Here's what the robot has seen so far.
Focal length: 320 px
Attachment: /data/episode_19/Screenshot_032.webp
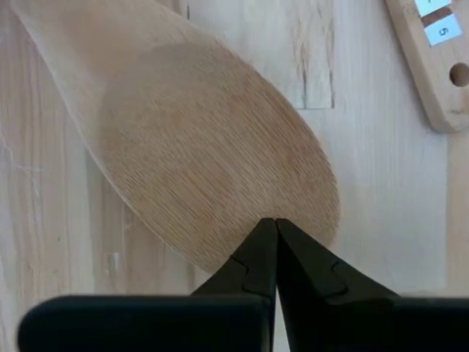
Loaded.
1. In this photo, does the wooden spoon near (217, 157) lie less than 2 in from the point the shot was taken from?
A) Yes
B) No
B) No
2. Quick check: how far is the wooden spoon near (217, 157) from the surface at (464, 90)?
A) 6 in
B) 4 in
B) 4 in
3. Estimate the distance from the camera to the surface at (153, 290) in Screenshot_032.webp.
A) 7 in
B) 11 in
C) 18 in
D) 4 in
D) 4 in
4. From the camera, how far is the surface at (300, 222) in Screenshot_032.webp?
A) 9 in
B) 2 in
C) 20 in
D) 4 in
D) 4 in
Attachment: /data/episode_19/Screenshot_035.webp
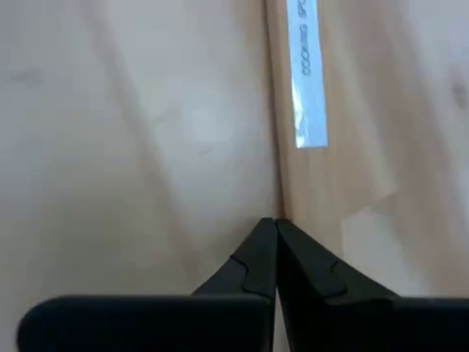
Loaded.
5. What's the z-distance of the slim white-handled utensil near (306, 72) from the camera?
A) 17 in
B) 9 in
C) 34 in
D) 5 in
D) 5 in
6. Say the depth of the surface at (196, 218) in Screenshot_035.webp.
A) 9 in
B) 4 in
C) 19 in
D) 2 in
B) 4 in
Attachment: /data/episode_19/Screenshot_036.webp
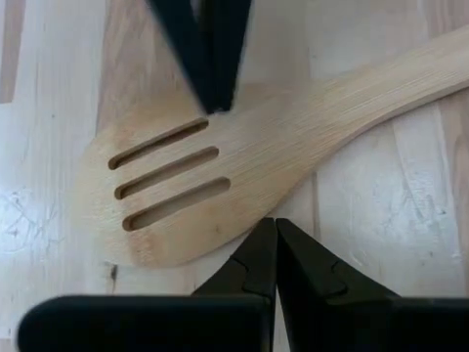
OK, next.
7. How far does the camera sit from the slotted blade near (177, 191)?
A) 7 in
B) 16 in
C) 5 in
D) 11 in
C) 5 in
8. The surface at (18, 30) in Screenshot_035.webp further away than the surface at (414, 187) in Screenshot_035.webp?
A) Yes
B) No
B) No
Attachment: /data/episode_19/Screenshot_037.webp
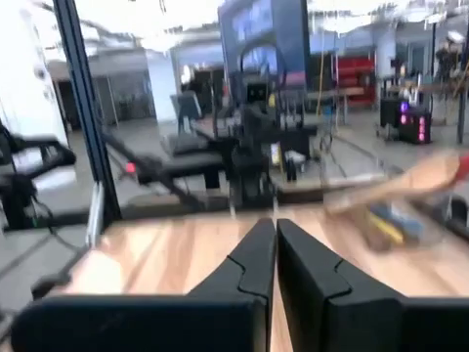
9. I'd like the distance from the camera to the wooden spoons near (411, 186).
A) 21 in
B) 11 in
A) 21 in
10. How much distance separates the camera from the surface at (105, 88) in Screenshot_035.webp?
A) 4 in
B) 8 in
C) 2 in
A) 4 in
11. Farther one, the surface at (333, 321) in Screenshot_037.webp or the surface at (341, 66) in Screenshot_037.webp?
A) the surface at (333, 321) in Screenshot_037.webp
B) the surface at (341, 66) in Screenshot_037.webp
B) the surface at (341, 66) in Screenshot_037.webp
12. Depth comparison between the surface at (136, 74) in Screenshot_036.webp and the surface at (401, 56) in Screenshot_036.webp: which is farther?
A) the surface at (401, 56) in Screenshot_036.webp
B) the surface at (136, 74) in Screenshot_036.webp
B) the surface at (136, 74) in Screenshot_036.webp
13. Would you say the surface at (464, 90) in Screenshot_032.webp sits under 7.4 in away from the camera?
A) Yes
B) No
A) Yes
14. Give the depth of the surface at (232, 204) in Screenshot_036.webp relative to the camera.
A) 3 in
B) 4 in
B) 4 in
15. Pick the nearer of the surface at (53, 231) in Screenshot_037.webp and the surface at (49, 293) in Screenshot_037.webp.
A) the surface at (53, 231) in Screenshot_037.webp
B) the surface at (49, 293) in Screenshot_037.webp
B) the surface at (49, 293) in Screenshot_037.webp
